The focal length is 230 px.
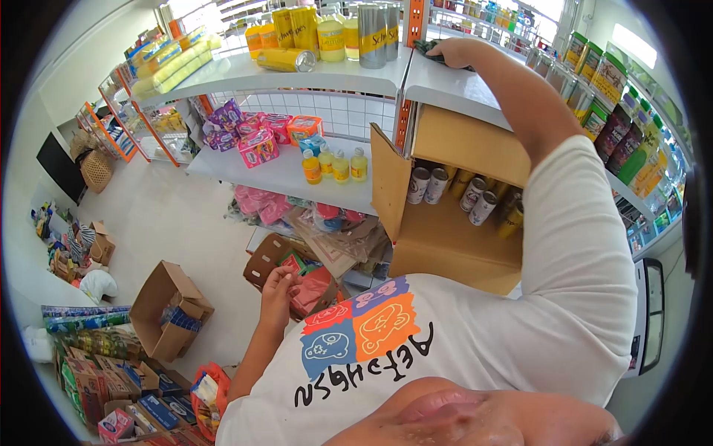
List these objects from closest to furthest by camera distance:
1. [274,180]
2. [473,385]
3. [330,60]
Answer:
[473,385]
[330,60]
[274,180]

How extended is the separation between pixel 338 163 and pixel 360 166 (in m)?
0.066

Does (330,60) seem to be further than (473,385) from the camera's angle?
Yes

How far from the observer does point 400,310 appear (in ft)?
0.805

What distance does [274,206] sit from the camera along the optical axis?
1.058m

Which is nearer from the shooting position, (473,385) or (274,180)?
(473,385)

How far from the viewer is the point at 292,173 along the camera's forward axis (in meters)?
0.788

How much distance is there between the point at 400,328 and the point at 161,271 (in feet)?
5.501

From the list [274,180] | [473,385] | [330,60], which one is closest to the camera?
[473,385]

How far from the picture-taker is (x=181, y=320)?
98.4 cm

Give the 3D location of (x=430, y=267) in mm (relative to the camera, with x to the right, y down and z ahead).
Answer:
(233, 138, 651)

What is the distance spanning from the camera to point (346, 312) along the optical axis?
297mm

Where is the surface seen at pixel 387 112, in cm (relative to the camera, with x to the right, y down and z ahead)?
(11.4, -35.4, 68.0)

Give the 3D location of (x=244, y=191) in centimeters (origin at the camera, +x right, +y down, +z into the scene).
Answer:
(-51.6, -14.3, 99.7)

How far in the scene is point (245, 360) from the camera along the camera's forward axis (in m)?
0.351

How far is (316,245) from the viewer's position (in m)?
0.930

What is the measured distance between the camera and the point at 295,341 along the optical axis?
0.902 ft

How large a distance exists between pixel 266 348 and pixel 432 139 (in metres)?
0.480

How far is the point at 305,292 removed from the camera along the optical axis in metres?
1.026

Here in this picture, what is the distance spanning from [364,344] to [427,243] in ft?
1.533

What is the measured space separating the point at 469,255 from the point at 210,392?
49.14 inches

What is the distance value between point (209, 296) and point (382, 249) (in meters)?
1.430
